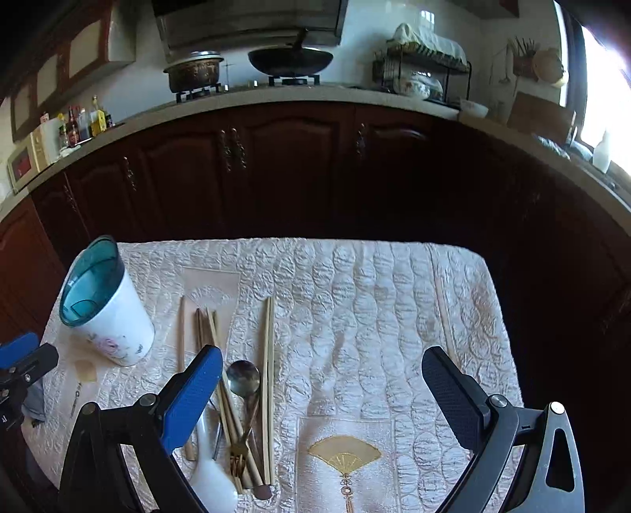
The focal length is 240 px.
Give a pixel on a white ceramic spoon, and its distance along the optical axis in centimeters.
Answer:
[213,474], 16.8 centimeters

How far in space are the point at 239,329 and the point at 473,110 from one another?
125.1 cm

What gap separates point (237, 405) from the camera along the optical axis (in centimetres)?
23.0

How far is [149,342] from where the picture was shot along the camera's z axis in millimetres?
269

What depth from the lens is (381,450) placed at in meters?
0.20

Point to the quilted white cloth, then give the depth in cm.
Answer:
[375, 315], 31.0 cm

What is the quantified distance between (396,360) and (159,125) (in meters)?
0.89

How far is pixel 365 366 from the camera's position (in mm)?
268

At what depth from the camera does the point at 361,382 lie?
253 mm

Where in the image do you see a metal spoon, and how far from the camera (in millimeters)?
(243, 379), 243 millimeters

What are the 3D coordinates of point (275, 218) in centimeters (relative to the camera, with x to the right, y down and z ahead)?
(-15.5, -22.8, 86.8)

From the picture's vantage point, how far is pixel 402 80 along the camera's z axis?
2.265 ft

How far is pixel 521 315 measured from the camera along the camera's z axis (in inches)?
19.19

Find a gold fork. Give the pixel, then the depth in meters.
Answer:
(236, 457), 0.181 meters

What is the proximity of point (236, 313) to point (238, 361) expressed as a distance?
7.8cm

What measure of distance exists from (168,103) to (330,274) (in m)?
1.32

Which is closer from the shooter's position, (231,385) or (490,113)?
(231,385)

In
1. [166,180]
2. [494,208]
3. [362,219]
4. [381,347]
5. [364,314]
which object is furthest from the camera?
[362,219]

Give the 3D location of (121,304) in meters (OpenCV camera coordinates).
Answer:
(-0.222, 0.027, 0.208)

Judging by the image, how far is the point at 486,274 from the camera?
316mm

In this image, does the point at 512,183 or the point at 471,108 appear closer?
the point at 512,183
